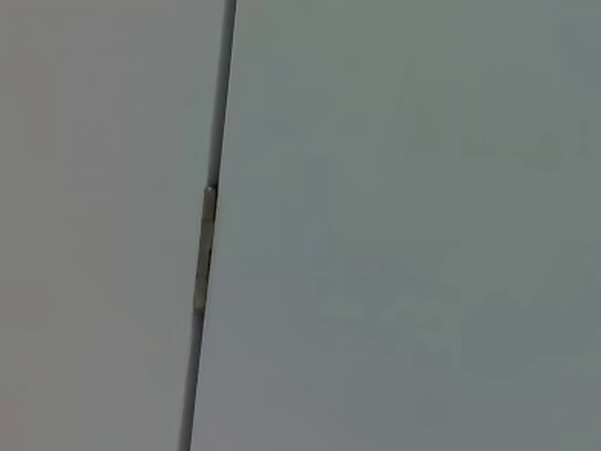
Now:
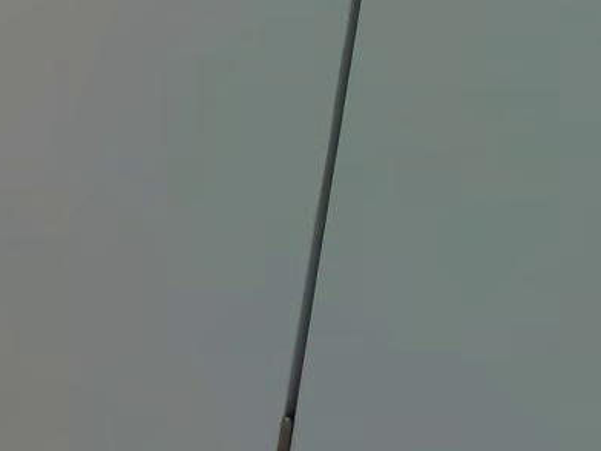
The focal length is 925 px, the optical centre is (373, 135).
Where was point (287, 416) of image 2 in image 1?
[210, 186]
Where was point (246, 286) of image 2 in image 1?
[157, 47]
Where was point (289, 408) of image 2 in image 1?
[211, 179]
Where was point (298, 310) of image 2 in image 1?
[215, 70]
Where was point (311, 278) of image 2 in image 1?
[228, 34]
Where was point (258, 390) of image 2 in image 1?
[178, 158]
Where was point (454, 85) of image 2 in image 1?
out of view
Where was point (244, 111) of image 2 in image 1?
out of view
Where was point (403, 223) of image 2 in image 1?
out of view
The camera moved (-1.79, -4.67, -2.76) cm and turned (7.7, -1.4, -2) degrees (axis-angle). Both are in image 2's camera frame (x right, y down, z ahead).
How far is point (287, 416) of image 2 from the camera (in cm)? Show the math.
In image 1: (210, 186)
Lens distortion: small
Corrected for the turn = (210, 186) rotated by (-7.7, 1.4, 2) degrees = (227, 306)
Disparity in y = 306 - 416 = -110 px
Pixels from centre = 306 - 135 = 171 px
Depth = (focal length * move down - pixels from centre * move ahead) / disparity = (925 * (-4.67) - 171 * (-2.76)) / (-110) = (-4319.75 - (-471.96)) / (-110) = -3847.79 / (-110) = 35.0 cm
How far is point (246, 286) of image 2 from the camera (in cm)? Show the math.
In image 1: (157, 47)
Lens distortion: small
Corrected for the turn = (157, 47) rotated by (-7.7, 1.4, 2) degrees = (183, 165)
Disparity in y = 165 - 286 = -121 px
Pixels from centre = 165 - 135 = 30 px
Depth = (focal length * move down - pixels from centre * move ahead) / disparity = (925 * (-4.67) - 30 * (-2.76)) / (-121) = (-4319.75 - (-82.8)) / (-121) = -4236.95 / (-121) = 35.0 cm
